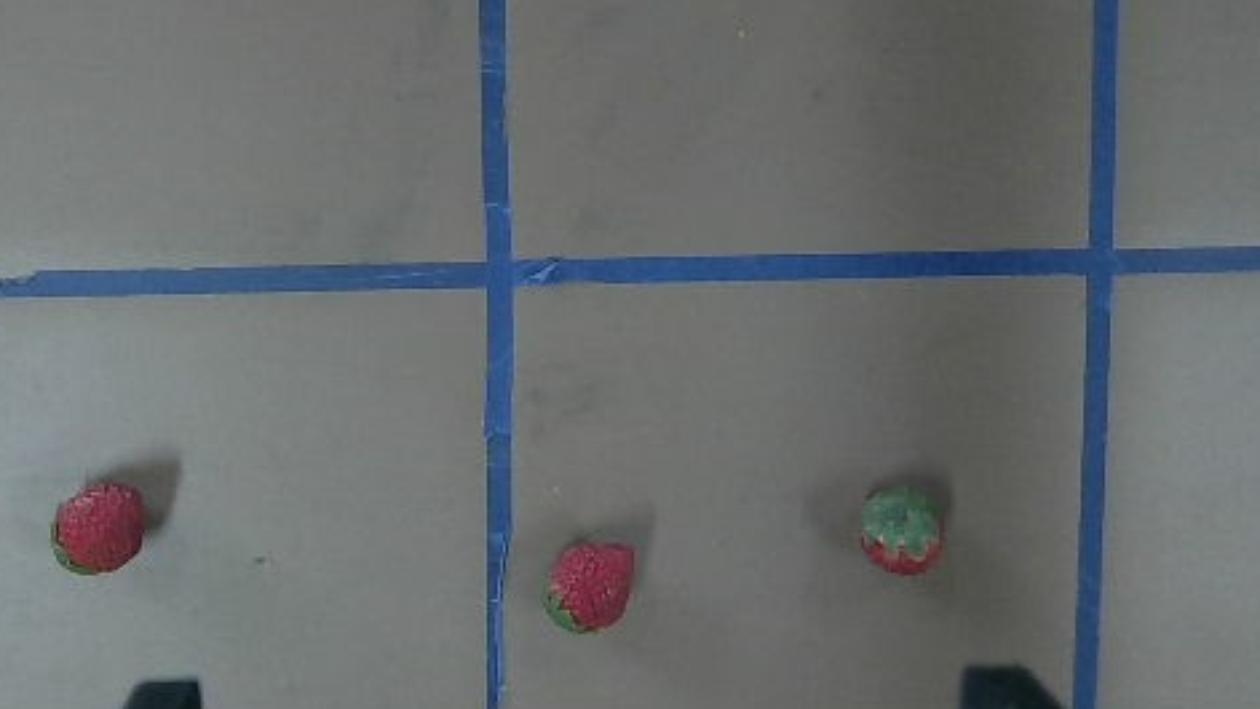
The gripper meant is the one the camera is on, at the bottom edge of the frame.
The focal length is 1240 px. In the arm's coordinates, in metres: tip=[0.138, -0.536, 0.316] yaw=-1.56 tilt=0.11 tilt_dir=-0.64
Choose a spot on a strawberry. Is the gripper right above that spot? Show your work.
Strawberry: pixel (97, 525)
Going straight down, the gripper lands at: (468, 390)
Error right in the picture ~ -0.134 m
Error up in the picture ~ -0.042 m
Picture right, in the arm's axes = (cos(yaw), sin(yaw)) = (cos(-1.56), sin(-1.56)) = (0.011, -1.000)
Picture up, in the arm's axes = (-sin(yaw), cos(yaw)) = (1.000, 0.011)
Move = error right * picture right + error up * picture up = -0.134 * (0.011, -1.000) + (-0.042) * (1.000, 0.011) = (-0.043, 0.134) m
Target = tip + move = (0.138, -0.536) + (-0.043, 0.134) = (0.095, -0.402) m
Distance to move = sqrt((-0.043)**2 + 0.134**2) = 0.141 m
Lined up (within 0.02 m)? 0.141 >= 0.02, so no
